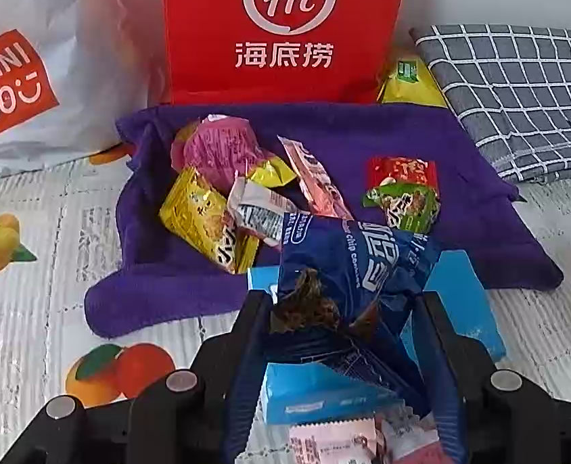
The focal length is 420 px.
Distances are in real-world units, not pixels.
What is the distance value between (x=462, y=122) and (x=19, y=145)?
459mm

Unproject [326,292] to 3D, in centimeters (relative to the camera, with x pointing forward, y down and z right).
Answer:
(11.4, 1.7, 1.1)

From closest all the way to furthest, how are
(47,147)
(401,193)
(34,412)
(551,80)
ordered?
1. (34,412)
2. (401,193)
3. (47,147)
4. (551,80)

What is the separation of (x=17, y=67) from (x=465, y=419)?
383mm

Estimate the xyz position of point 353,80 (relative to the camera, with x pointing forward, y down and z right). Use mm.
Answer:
(406, -156, 68)

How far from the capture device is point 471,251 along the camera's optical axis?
1.017 feet

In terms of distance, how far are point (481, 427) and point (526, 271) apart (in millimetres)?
302

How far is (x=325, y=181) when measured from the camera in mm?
355

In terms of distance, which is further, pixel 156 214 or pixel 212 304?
pixel 156 214

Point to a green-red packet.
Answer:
(404, 194)

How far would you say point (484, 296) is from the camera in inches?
9.88

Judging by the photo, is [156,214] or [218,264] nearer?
[218,264]

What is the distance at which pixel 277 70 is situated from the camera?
384 millimetres

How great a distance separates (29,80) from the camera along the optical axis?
0.965 ft

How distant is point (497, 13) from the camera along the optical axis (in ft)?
1.569

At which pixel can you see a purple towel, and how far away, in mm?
(451,160), 408 mm

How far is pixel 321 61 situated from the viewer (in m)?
0.381

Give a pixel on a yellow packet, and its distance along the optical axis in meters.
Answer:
(201, 218), 0.299 meters

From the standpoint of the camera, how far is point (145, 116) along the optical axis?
37.0 centimetres

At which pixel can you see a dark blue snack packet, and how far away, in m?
(356, 275), 0.113 m

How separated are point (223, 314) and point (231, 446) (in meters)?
0.230
